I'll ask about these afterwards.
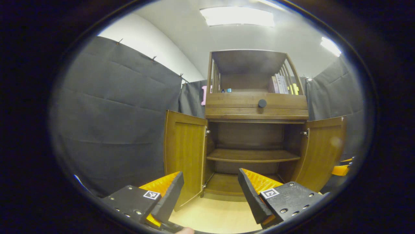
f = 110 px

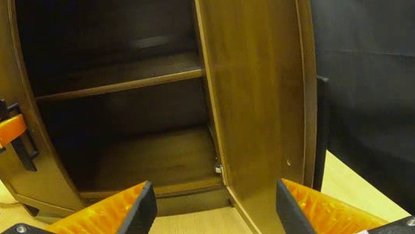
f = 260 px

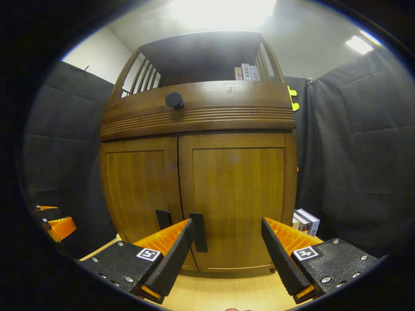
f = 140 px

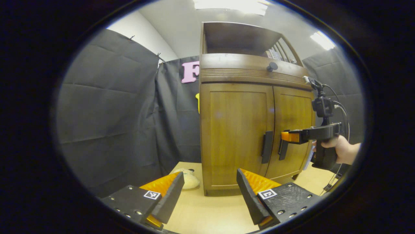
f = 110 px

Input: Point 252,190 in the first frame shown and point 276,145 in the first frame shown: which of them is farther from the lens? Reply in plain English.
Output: Ranking point 252,190 in the first frame shown and point 276,145 in the first frame shown by depth, the farther comes out as point 276,145 in the first frame shown.
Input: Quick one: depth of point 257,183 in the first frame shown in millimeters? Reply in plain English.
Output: In camera coordinates, point 257,183 in the first frame shown has a depth of 90 millimeters.
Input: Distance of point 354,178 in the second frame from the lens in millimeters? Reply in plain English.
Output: The camera's distance to point 354,178 in the second frame comes out to 520 millimeters.
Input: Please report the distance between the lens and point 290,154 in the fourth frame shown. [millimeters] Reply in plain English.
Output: Relative to the camera, point 290,154 in the fourth frame shown sits at a depth of 317 millimeters.
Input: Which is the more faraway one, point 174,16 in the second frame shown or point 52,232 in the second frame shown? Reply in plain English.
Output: Out of point 174,16 in the second frame shown and point 52,232 in the second frame shown, the one further from the camera is point 174,16 in the second frame shown.
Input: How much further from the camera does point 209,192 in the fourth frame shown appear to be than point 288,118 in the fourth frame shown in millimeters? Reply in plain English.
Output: From the camera, point 209,192 in the fourth frame shown is more distant than point 288,118 in the fourth frame shown by 76 millimeters.
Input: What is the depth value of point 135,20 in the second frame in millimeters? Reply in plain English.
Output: Point 135,20 in the second frame has a depth from the camera of 635 millimeters.
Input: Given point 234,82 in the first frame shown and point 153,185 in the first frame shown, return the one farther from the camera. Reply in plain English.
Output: As for point 234,82 in the first frame shown and point 153,185 in the first frame shown, the farther away is point 234,82 in the first frame shown.
